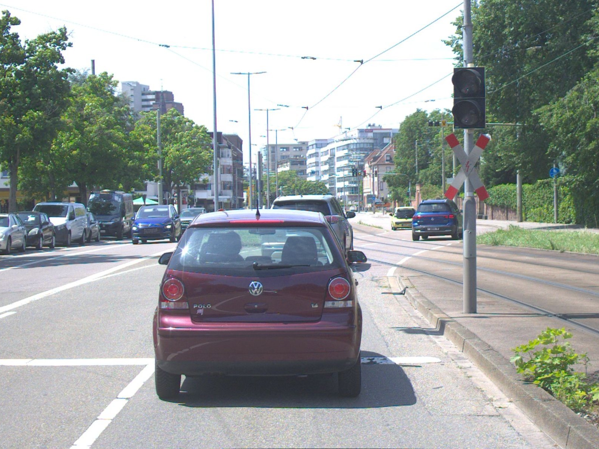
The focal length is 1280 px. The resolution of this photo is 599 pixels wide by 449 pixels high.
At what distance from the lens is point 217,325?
9.18 meters

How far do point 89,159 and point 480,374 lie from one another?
5743 cm

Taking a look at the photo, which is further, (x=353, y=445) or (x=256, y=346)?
(x=256, y=346)

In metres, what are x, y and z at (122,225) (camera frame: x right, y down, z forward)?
(-9.31, 0.04, 67.80)

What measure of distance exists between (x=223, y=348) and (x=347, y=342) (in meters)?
0.94

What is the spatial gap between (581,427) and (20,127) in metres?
42.9

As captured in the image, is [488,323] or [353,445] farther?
[488,323]

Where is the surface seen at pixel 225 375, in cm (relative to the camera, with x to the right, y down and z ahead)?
(-53, 107, 917)

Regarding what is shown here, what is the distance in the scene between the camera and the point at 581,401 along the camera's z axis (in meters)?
8.95

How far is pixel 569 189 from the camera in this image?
6140cm

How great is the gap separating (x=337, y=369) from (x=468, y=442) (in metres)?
1.24

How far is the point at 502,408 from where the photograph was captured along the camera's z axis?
972cm

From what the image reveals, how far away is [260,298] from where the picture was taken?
29.8ft

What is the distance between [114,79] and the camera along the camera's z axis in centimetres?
7490

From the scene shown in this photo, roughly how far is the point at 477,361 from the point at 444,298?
6.54 metres

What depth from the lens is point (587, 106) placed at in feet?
178

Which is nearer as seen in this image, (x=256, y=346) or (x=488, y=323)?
(x=256, y=346)

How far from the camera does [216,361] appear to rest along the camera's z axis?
9144 millimetres

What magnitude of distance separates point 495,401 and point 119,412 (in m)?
2.90

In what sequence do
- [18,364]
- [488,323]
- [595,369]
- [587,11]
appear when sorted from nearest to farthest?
[595,369] → [18,364] → [488,323] → [587,11]

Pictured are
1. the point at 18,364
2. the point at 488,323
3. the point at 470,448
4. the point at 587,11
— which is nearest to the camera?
the point at 470,448

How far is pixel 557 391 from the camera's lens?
31.3 feet

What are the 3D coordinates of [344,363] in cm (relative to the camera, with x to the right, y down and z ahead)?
(32, 99, 923)
